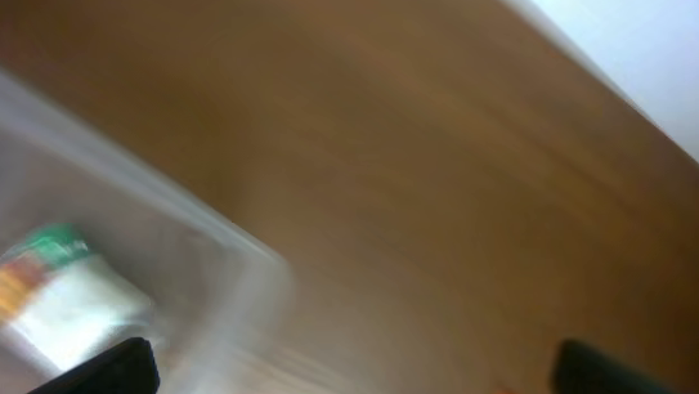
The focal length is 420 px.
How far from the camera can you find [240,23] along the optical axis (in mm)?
323

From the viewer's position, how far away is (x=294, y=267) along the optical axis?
34.2 centimetres

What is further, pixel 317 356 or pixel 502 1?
pixel 502 1

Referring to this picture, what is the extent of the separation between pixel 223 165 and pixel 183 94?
5.9cm

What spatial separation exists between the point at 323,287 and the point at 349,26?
0.22 meters

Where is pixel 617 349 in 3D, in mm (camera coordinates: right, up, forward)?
(299, -170, 457)

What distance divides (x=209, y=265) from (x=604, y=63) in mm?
429

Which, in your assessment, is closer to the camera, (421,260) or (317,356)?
(317,356)

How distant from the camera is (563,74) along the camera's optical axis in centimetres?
42.0

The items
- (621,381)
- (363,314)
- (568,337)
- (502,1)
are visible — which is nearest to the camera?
(621,381)

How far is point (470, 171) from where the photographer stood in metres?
0.39

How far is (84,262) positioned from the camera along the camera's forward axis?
0.28 meters

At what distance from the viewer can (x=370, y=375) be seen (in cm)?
36.5

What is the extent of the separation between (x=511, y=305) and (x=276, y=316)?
232 millimetres

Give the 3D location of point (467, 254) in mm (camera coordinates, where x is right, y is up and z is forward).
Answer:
(112, -54, 392)

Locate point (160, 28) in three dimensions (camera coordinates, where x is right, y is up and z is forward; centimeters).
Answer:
(-13.8, 12.3, 30.6)

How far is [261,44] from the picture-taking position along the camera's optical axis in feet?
1.08

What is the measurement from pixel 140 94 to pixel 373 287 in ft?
0.78

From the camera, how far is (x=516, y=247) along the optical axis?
0.41 meters

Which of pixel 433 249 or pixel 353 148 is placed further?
pixel 433 249

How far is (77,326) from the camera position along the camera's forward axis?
25.7 centimetres

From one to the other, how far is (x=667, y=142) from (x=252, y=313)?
1.590ft

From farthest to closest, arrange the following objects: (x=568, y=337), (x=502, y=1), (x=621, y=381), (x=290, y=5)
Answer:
1. (x=568, y=337)
2. (x=502, y=1)
3. (x=290, y=5)
4. (x=621, y=381)
